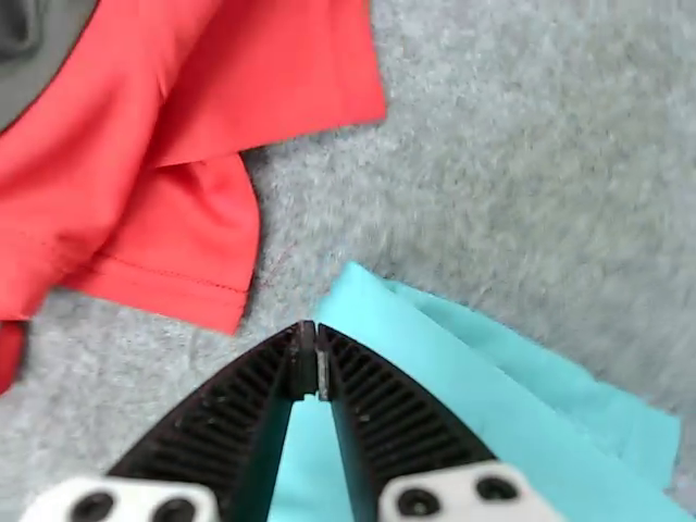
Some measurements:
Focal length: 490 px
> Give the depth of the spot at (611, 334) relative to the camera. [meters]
0.203 m
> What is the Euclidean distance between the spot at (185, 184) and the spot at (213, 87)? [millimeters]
34 mm
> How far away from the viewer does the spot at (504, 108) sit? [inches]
7.0 in
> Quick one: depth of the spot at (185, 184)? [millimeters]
169 mm
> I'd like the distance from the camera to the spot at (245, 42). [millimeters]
157 mm
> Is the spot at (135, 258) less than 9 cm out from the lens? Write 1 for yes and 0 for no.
0
